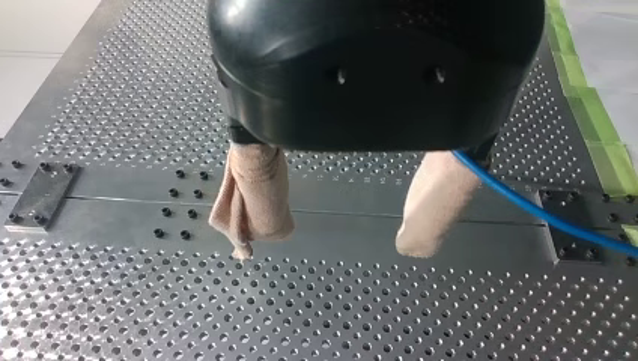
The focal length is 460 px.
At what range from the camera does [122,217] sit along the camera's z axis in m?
0.539

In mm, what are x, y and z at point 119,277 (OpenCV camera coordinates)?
(-218, 88, 489)

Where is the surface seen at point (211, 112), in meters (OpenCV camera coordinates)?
(-0.162, -0.119, 0.658)

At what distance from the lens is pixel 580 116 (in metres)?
0.653

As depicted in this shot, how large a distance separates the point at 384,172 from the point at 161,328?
31.7 cm

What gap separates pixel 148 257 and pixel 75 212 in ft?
0.384

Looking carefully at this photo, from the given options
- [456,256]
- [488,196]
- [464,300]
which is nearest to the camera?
[464,300]

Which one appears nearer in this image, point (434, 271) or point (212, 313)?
point (212, 313)

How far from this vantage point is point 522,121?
25.42 inches

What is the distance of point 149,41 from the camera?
76.6cm

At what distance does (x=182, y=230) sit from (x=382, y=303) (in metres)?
0.240

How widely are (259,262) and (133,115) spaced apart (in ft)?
1.026

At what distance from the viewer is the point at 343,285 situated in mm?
485

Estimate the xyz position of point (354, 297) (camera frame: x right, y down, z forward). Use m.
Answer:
(0.031, 0.107, 0.477)

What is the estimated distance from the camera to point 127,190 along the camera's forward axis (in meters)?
0.565

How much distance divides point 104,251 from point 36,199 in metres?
0.123

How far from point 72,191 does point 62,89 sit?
21.3 centimetres

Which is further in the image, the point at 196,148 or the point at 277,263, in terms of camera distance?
the point at 196,148

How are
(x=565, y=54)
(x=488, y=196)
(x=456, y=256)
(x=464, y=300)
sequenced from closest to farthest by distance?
(x=464, y=300) < (x=456, y=256) < (x=488, y=196) < (x=565, y=54)

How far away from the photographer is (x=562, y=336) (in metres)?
0.451

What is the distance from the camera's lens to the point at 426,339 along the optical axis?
0.450 meters

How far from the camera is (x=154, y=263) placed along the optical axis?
50.0 cm

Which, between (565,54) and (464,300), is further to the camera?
(565,54)
